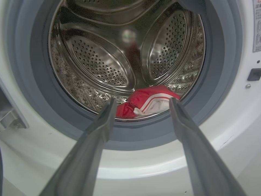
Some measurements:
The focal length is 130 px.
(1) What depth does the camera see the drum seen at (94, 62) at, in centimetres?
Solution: 57.9
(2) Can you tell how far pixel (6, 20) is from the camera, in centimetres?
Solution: 16.5
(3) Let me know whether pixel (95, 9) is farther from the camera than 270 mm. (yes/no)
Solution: Yes
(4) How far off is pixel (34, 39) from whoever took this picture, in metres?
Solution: 0.191
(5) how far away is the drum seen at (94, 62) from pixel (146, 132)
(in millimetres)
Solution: 398
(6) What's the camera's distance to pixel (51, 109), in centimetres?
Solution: 24.1
